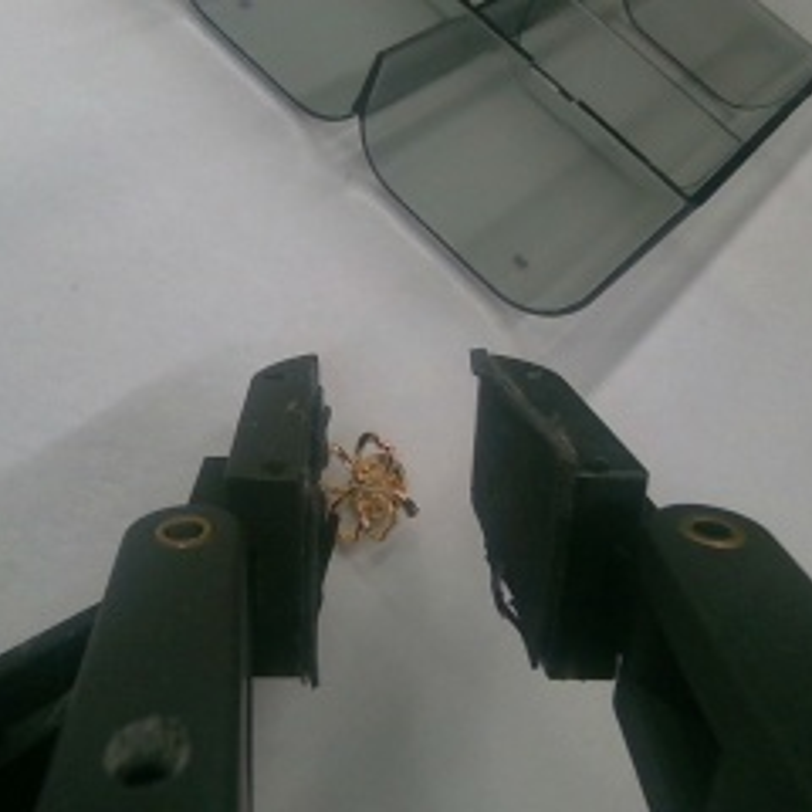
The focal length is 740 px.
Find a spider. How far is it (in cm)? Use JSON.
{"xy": [370, 495], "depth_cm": 12.4}
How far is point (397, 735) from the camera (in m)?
0.110
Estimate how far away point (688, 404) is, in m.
0.158
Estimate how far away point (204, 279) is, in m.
0.136
